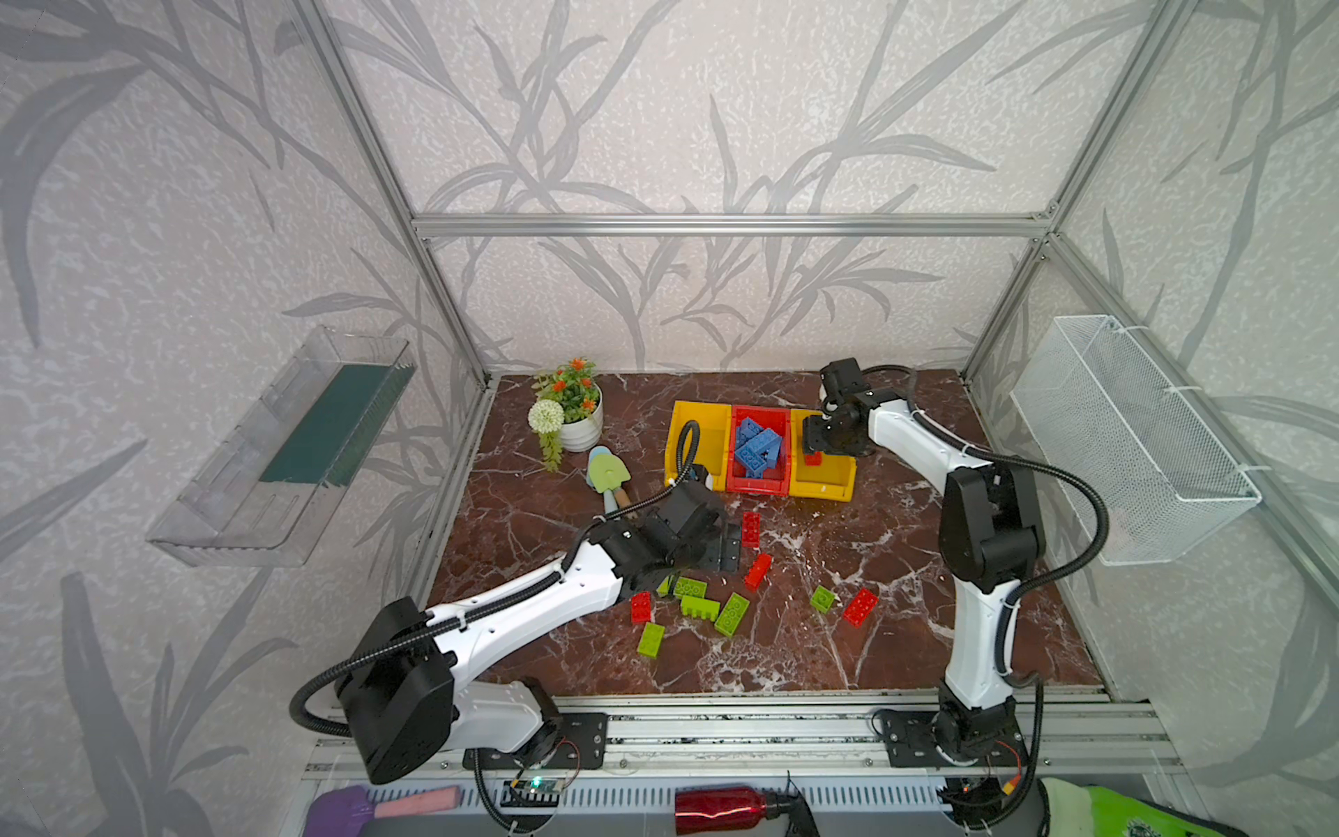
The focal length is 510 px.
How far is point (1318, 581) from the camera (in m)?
0.55
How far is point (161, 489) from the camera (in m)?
0.54
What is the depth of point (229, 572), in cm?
62.3
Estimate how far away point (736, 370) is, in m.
1.26
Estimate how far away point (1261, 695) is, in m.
0.62
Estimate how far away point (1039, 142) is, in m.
0.87
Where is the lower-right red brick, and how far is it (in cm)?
(860, 607), 86.0 cm
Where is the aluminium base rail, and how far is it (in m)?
(669, 734), 0.766 m
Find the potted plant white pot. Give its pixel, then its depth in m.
(567, 412), 0.985 m
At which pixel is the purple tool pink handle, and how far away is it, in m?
(453, 794), 0.696 m
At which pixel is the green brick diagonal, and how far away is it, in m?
(732, 614), 0.852 m
